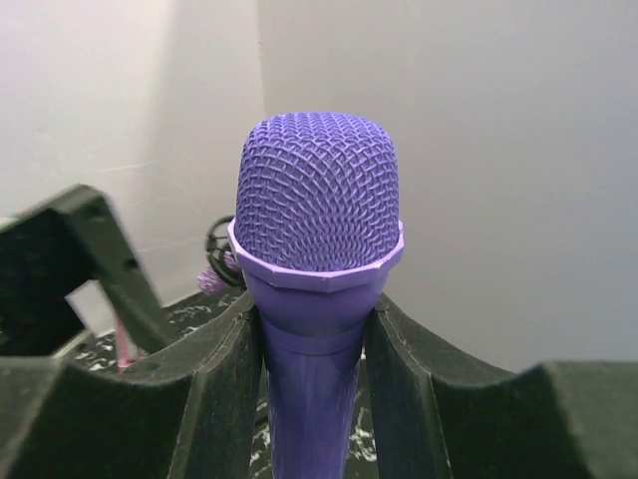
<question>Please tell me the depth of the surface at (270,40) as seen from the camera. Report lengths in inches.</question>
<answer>It's roughly 31.3 inches from the lens.</answer>
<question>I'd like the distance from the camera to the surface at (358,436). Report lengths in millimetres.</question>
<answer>Maybe 656 millimetres.</answer>
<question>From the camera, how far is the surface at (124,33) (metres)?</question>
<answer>Approximately 0.646 metres.</answer>
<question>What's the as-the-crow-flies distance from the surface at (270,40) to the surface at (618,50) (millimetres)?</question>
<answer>Looks like 613 millimetres.</answer>
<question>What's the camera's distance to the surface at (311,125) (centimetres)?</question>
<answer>Looks like 9.4 centimetres.</answer>
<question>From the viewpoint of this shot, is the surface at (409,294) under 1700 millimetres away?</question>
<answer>yes</answer>
